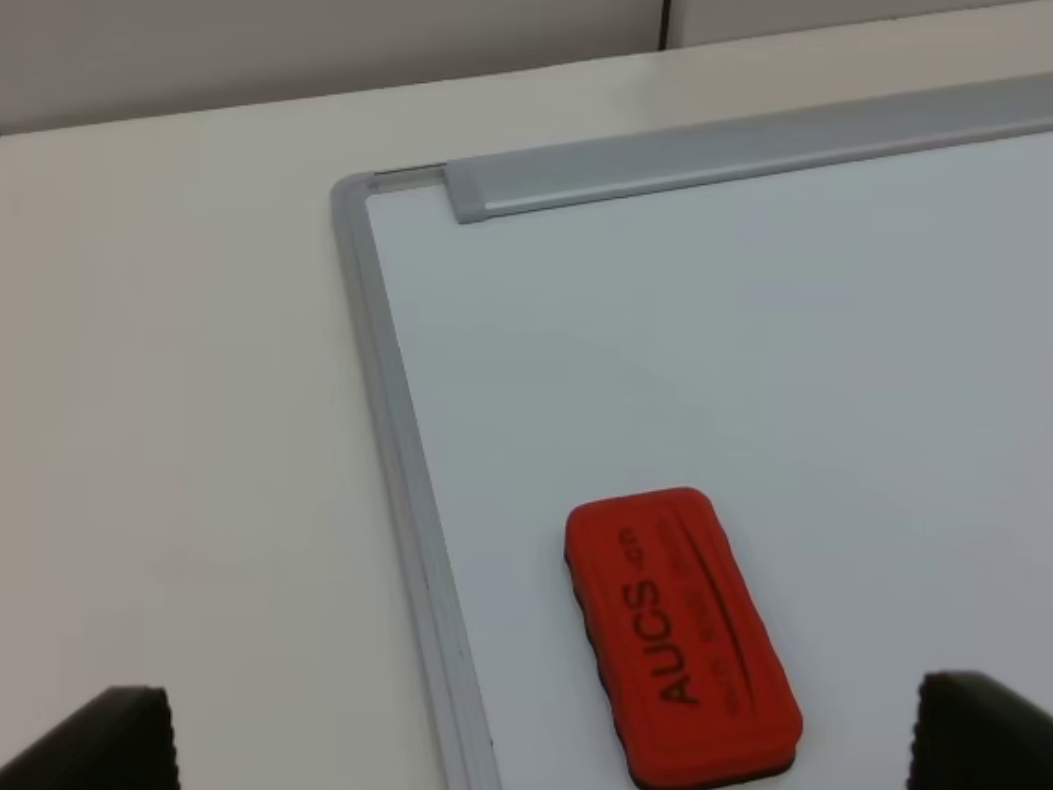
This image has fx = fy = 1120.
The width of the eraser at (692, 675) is 57 mm.
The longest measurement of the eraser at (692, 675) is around 104 mm.
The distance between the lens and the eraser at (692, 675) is 365 mm.
